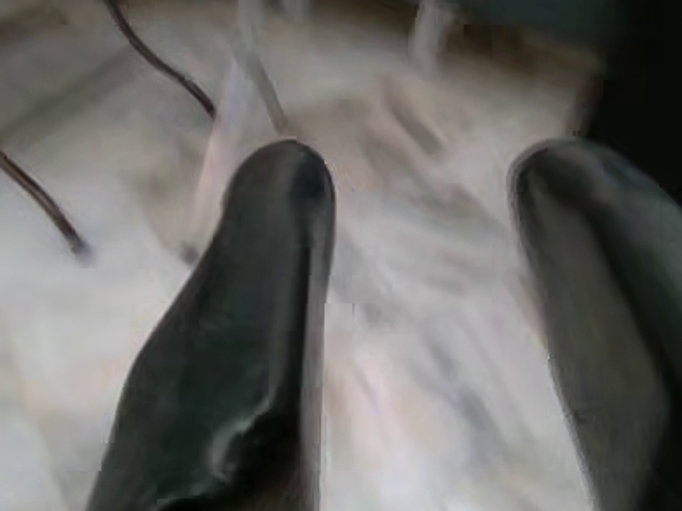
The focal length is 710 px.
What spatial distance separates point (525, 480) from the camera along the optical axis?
0.989 metres

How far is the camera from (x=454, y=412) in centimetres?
105.0

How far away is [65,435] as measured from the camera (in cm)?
92.0

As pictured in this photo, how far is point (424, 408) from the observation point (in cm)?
104.6

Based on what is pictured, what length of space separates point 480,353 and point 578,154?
42.39 inches

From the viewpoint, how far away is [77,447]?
910 mm

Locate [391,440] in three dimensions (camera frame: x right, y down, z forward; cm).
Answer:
(7.0, 26.0, 99.9)

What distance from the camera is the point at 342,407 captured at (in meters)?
1.024

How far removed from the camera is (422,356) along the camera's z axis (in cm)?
111.6

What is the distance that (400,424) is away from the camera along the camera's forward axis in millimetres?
1020

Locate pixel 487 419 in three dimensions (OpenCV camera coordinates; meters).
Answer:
(0.215, 0.242, 1.052)

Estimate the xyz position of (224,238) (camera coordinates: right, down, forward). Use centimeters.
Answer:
(-1.5, -0.2, 8.8)

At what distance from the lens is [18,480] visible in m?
0.870
